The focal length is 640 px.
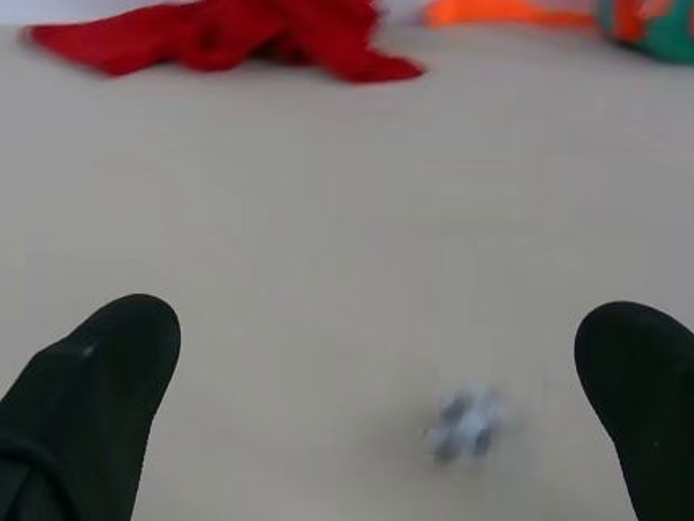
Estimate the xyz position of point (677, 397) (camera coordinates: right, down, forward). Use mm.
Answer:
(41, 17, 77)

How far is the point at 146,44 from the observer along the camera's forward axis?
50.8 cm

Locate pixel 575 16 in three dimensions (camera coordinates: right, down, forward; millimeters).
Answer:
(237, -253, 678)

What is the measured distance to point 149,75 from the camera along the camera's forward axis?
0.496m

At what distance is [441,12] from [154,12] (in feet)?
0.938

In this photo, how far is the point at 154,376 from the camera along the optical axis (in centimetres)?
9.5

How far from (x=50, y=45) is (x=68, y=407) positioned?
554 mm

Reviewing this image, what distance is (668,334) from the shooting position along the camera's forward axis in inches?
3.36

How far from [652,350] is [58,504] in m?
0.075

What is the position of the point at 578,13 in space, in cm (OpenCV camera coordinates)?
(24.1, -25.7, 68.0)

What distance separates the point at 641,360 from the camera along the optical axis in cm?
8.8

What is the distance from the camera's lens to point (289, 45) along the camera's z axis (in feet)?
1.697

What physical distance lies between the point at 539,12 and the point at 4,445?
2.360ft

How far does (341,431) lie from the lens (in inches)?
7.69

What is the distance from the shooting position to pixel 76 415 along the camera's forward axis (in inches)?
2.67

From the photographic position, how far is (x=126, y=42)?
514 mm

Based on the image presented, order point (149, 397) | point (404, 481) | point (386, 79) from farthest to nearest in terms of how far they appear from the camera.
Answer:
point (386, 79) > point (404, 481) > point (149, 397)

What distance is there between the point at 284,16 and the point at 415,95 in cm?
12.4

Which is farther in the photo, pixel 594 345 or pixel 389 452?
pixel 389 452

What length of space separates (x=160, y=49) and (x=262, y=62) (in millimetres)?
80

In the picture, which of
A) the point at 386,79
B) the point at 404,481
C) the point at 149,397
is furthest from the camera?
the point at 386,79

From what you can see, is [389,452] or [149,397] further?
[389,452]
